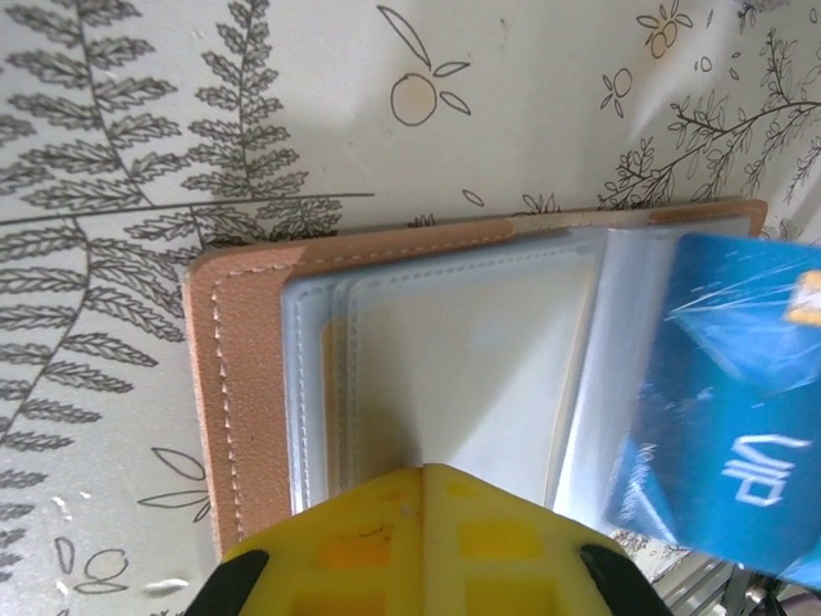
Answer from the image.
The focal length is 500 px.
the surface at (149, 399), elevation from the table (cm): 0.0
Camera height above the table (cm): 7.2
